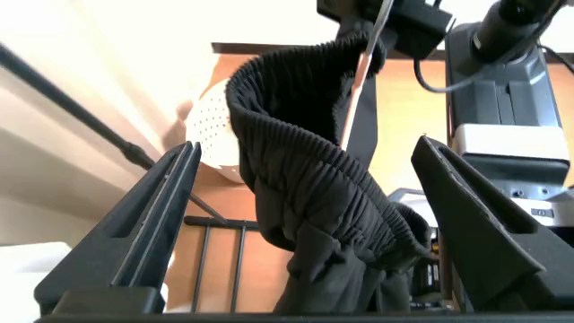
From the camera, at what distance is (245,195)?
137.8 centimetres

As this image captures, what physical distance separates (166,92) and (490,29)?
1.16 meters

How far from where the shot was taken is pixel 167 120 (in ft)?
4.18

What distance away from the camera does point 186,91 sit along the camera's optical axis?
1442mm

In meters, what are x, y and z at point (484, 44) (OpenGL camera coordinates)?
(0.315, 0.186, -0.454)

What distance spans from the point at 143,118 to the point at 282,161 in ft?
3.57

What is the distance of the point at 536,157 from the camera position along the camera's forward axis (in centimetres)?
41.1

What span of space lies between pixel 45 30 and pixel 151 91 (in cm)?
47.2

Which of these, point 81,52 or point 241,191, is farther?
point 241,191

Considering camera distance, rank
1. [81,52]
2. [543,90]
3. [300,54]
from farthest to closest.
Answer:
[81,52]
[543,90]
[300,54]

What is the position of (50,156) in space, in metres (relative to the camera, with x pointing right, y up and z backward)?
(-0.538, 0.013, -0.658)

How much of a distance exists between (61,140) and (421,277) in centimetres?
118.5

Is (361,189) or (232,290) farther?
(232,290)

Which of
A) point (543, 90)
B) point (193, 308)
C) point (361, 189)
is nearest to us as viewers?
point (361, 189)

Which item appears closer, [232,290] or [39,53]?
[39,53]

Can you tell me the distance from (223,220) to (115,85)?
685 millimetres

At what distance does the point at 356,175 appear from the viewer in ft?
0.48

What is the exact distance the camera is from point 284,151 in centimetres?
15.3

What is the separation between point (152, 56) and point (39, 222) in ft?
2.34

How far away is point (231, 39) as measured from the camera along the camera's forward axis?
64.46 inches

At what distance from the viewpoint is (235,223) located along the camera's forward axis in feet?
4.31

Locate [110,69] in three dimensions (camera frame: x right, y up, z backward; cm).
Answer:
(-53.8, 28.6, -88.8)

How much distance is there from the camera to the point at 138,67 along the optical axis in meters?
1.03
